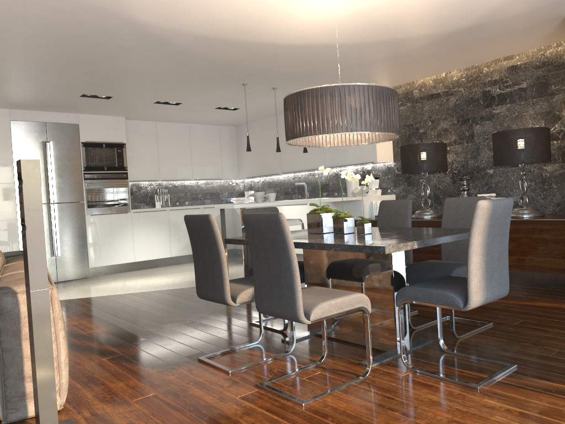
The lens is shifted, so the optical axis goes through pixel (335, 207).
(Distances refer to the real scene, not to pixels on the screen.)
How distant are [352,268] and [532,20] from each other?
2868 mm

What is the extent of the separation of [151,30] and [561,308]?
411cm

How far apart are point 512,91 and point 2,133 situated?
6.76 meters

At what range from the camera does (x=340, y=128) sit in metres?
3.00

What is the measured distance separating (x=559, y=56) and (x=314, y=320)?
4.39m

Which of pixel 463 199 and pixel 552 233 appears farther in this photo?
pixel 552 233

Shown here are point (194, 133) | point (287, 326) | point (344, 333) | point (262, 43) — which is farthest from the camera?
point (194, 133)

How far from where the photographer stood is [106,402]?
260 cm

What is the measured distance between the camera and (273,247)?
247cm

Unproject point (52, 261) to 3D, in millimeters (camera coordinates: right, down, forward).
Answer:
(-4128, 790, 7073)

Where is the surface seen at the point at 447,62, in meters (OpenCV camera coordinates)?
(1.29, -1.68, 5.61)

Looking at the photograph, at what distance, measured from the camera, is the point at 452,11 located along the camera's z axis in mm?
4036

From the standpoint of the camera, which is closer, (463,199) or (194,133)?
(463,199)

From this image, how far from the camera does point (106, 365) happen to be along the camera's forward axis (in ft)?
10.5

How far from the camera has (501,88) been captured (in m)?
5.78

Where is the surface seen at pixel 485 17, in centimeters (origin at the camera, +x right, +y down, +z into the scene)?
(130, -165, 421)

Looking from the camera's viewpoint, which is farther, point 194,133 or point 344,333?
point 194,133

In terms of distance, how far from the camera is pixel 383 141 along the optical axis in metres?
3.64

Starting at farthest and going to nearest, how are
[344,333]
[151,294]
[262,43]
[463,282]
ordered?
1. [151,294]
2. [262,43]
3. [344,333]
4. [463,282]

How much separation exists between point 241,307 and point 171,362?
157 centimetres

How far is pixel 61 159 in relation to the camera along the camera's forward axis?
23.6 feet

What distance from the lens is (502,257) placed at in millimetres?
2673

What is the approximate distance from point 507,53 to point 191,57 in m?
3.41
